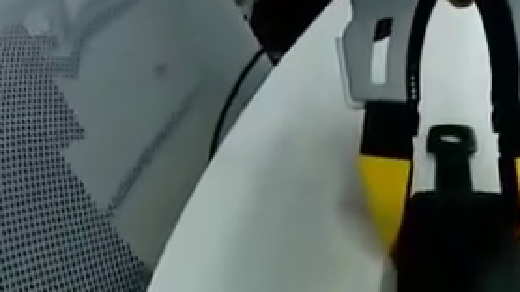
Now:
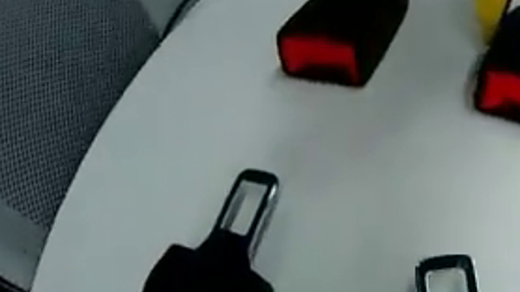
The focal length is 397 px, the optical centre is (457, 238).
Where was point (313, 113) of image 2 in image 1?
out of view
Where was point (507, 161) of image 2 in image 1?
out of view
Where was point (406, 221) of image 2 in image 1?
out of view
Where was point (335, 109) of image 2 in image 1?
out of view
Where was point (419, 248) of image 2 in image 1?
out of view
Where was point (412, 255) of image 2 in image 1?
out of view
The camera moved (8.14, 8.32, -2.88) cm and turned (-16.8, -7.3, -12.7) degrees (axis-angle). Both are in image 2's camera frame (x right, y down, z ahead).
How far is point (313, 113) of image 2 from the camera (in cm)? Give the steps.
In image 1: out of view, so can't triangulate
Depth ≈ 18.3 cm
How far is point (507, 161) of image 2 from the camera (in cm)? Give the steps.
In image 1: out of view, so can't triangulate
Depth ≈ 17.9 cm
